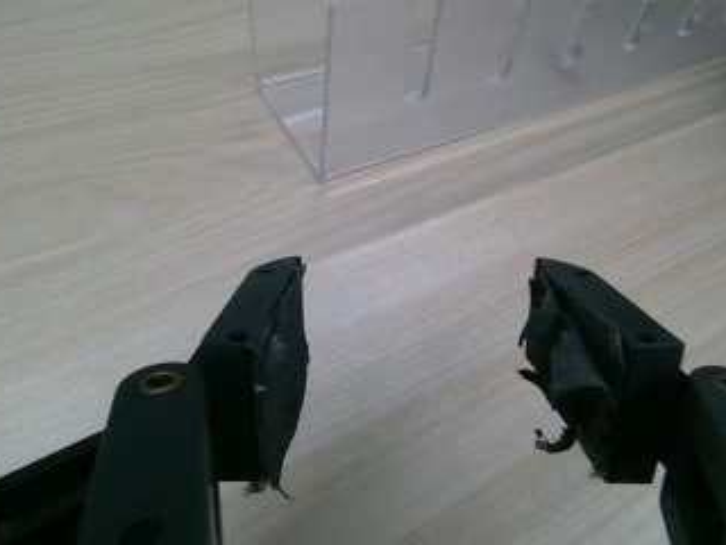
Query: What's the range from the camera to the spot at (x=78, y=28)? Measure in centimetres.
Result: Estimated at 23.2 cm.
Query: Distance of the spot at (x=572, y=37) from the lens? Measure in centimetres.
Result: The camera is 19.5 cm from the spot at (x=572, y=37).
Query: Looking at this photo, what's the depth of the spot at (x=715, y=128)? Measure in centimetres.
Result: 24.1 cm, roughly.
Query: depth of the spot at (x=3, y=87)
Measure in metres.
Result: Around 0.203 m.
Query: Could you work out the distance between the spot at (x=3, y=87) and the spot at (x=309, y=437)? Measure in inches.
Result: It comes to 7.5 in.
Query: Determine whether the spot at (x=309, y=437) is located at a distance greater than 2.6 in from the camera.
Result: Yes
